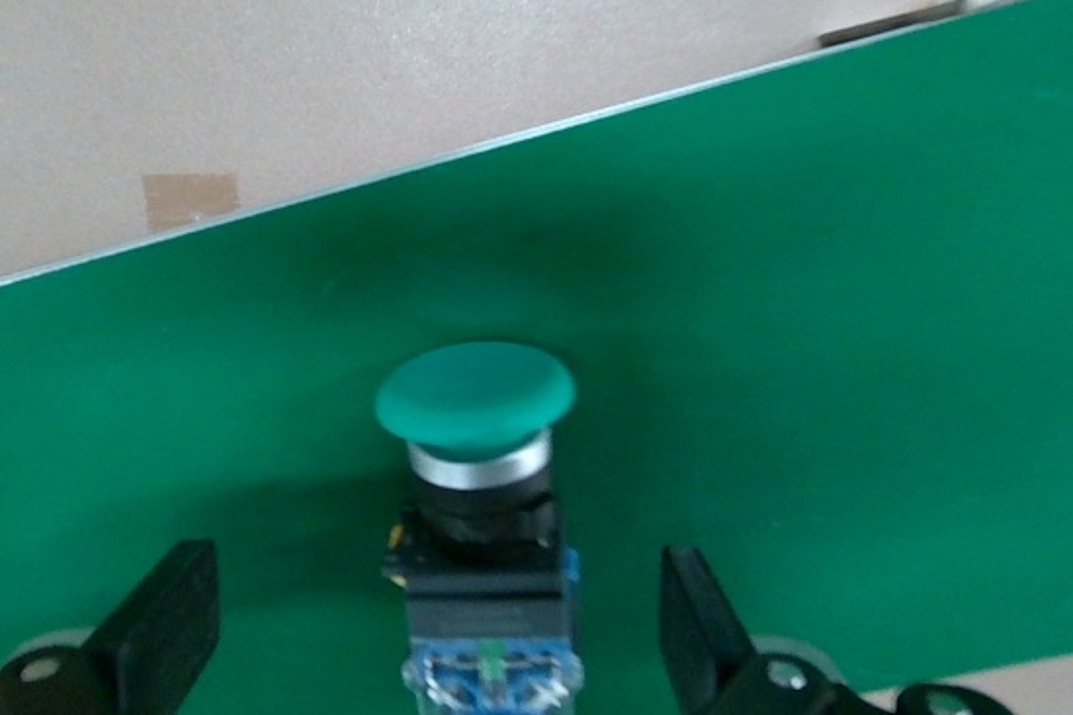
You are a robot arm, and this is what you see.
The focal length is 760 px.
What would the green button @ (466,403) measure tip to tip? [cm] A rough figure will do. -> About 4 cm.
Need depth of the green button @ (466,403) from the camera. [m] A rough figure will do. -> Looks like 0.16 m.
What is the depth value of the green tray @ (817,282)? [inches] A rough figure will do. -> Estimated at 6 in.
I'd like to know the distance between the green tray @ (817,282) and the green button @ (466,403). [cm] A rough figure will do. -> roughly 8 cm
